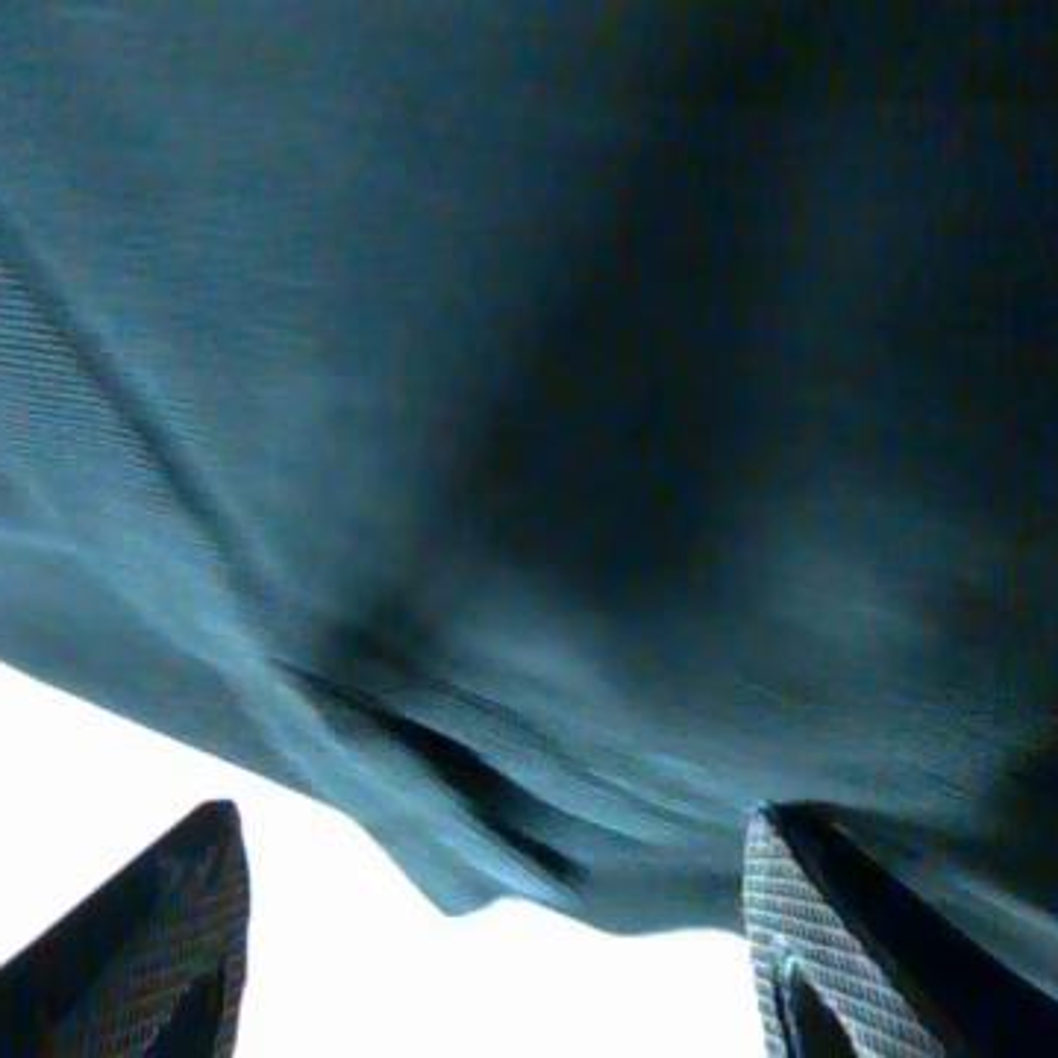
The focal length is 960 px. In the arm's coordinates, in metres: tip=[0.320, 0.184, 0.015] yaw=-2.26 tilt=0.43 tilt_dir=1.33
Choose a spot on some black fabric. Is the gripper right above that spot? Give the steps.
Black fabric: at (621, 415)
Where the gripper would land: (560, 728)
Offset right in the image ≈ 0.005 m
Offset up in the image ≈ 0.043 m
Image right, in the arm's axes = (cos(yaw), sin(yaw)) = (cos(-2.26), sin(-2.26)) = (-0.636, -0.772)
Image up, in the arm's axes = (-sin(yaw), cos(yaw)) = (0.772, -0.636)
Move = offset right · image right + offset up · image up = 0.005 · (-0.636, -0.772) + 0.043 · (0.772, -0.636) = (0.030, -0.031) m
Goal = tip + move = (0.320, 0.184) + (0.030, -0.031) = (0.350, 0.153) m
Distance to move = √(0.030² + (-0.031)²) = 0.043 m
Lined up (within 0.02 m)? 0.043 ≥ 0.02, so no
